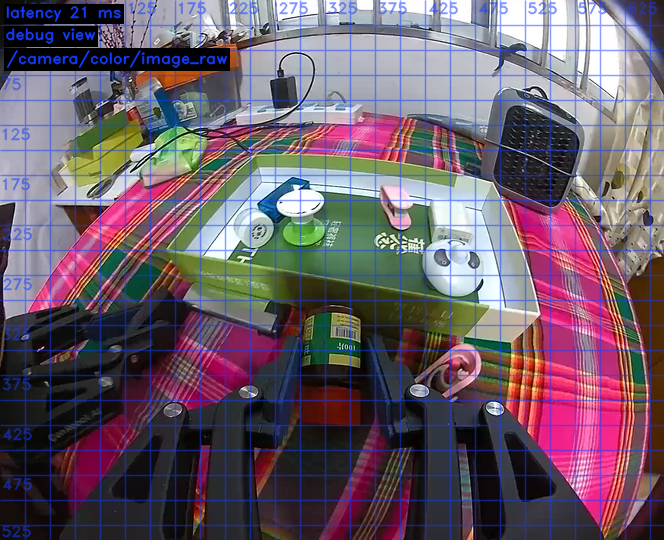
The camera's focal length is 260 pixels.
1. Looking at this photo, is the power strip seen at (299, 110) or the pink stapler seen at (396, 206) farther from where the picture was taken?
power strip
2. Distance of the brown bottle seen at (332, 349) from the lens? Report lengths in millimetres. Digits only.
106
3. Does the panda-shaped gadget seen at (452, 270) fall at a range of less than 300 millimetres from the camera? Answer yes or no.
yes
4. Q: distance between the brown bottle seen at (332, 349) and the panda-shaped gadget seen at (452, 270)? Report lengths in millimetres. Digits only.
97
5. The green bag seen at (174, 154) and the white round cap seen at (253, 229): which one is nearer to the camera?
white round cap
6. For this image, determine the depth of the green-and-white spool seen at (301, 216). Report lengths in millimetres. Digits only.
169
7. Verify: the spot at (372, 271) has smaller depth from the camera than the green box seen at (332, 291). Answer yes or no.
no
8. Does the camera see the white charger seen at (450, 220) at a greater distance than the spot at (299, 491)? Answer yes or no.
yes
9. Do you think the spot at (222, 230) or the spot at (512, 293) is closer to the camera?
spot at (512, 293)
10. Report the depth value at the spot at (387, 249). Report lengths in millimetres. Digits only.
187
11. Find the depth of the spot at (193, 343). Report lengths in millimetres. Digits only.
146
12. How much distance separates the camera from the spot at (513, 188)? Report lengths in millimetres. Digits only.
217
